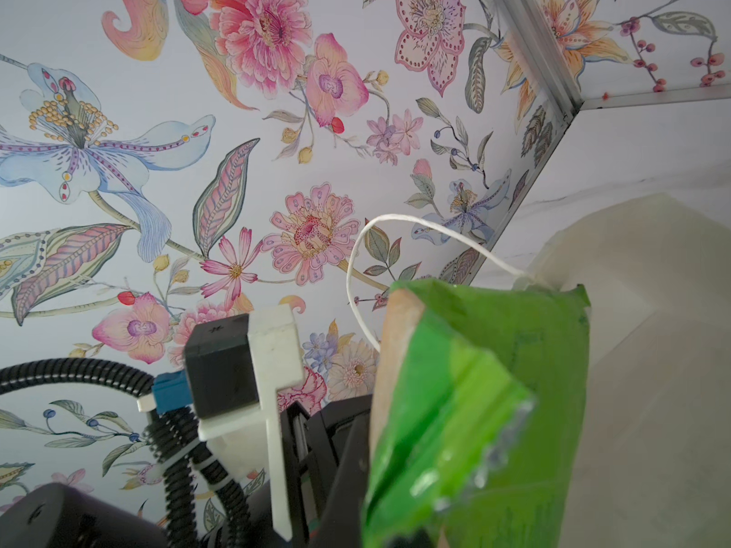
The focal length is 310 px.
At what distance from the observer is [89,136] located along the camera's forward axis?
0.331 metres

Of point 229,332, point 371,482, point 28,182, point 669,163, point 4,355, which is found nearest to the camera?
point 371,482

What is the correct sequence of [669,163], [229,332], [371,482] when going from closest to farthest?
1. [371,482]
2. [229,332]
3. [669,163]

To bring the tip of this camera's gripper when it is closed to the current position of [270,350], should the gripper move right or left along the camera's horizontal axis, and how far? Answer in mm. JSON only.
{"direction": "left", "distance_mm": 39}

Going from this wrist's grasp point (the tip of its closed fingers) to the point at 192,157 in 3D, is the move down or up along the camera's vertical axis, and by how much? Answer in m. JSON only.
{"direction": "up", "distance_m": 0.182}

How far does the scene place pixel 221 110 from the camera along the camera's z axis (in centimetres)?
37.3

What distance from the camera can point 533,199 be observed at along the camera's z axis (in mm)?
540

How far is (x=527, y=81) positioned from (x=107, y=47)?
2.049 feet

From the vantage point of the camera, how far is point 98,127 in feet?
1.089

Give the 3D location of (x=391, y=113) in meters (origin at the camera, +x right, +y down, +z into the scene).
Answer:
(0.040, -0.233, 0.464)

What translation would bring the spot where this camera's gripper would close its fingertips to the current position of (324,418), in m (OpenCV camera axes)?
(-0.023, 0.030, 0.081)

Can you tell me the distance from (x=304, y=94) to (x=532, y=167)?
18.93 inches

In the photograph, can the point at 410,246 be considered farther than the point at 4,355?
Yes

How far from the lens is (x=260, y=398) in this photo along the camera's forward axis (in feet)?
0.430

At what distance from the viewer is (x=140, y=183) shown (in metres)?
0.365

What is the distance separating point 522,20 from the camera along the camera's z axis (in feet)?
1.562

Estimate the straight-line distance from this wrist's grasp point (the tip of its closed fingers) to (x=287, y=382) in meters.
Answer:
0.050

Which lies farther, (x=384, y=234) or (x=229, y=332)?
(x=384, y=234)

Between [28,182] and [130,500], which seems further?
[130,500]

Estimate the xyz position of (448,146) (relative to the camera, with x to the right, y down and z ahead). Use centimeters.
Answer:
(14.6, -21.0, 52.6)

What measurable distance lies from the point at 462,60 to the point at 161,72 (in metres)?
0.429

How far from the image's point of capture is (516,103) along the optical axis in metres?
0.554

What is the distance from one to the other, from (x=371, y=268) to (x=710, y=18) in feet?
1.767

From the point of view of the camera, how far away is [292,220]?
17.96 inches

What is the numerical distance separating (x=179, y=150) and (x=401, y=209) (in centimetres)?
33.2

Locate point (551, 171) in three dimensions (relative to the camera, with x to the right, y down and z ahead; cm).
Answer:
(33.2, -17.2, 53.7)

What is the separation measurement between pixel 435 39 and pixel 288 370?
512 millimetres
